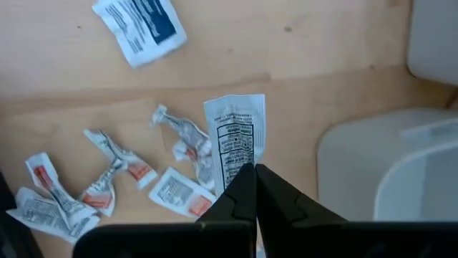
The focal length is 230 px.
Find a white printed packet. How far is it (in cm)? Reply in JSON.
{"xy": [37, 213], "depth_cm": 17.3}
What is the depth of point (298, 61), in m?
0.183
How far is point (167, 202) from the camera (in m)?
0.199
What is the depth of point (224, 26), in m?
0.165
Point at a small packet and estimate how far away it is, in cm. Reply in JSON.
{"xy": [177, 193], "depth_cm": 19.8}
